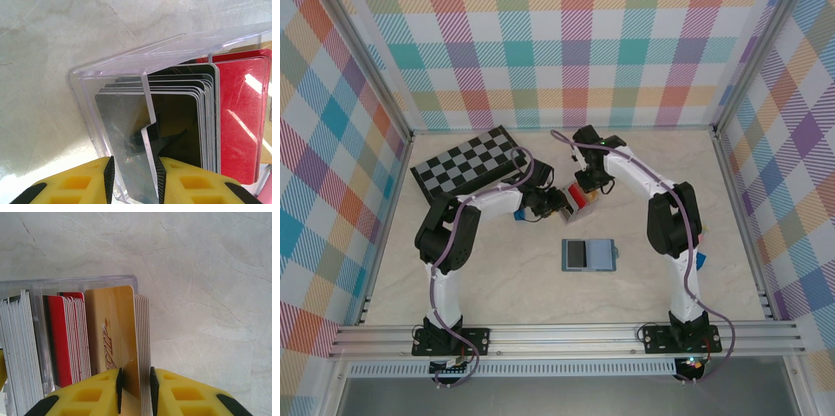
<question>To aim straight at the silver card at (123, 122), how far up or down in the end effector's frame should the gripper travel? Answer in cm. A rough figure will do.</question>
<answer>3 up</answer>
<question>The black card at (178, 127) is to the right of the end effector, true? Answer yes or no.</question>
<answer>Yes.</answer>
<question>If the end effector travels 2.5 cm straight along where it's pointed, does it stop short of the card holder at (127, 60)? Answer yes or no.</question>
<answer>Yes.</answer>
